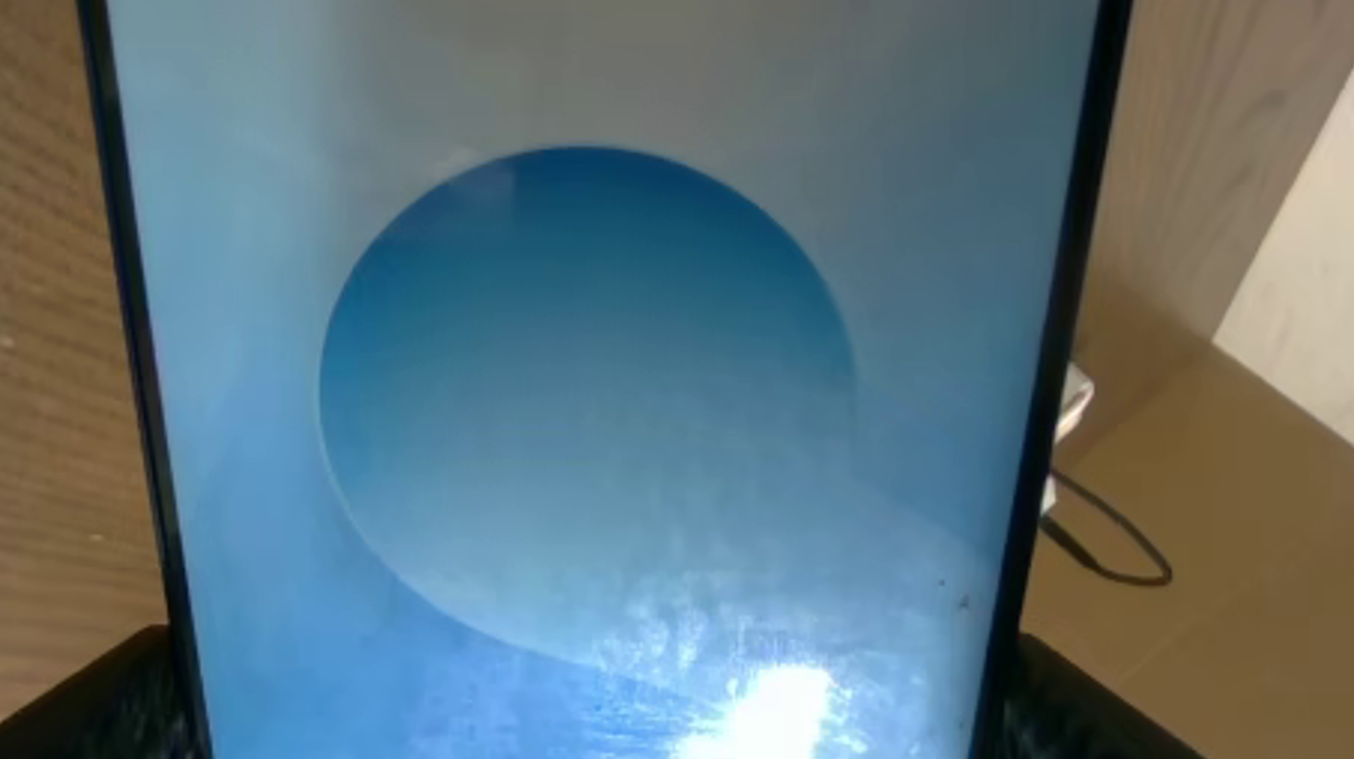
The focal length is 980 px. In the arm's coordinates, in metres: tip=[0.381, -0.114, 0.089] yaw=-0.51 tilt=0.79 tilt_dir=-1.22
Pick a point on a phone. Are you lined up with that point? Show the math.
Phone: pixel (608, 91)
Going straight down, the gripper lands at: (589, 685)
Offset right in the image: about 0.018 m
Offset up in the image: about 0.050 m
Image right, in the arm's axes = (cos(yaw), sin(yaw)) = (cos(-0.51), sin(-0.51)) = (0.873, -0.488)
Image up, in the arm's axes = (-sin(yaw), cos(yaw)) = (0.488, 0.873)
Move = offset right * image right + offset up * image up = 0.018 * (0.873, -0.488) + 0.050 * (0.488, 0.873) = (0.040, 0.035) m
New position = tip + move = (0.381, -0.114) + (0.040, 0.035) = (0.421, -0.079) m
Length of the move = sqrt(0.040^2 + 0.035^2) = 0.053 m
Lined up (within 0.02 m)? 0.053 >= 0.02, so no
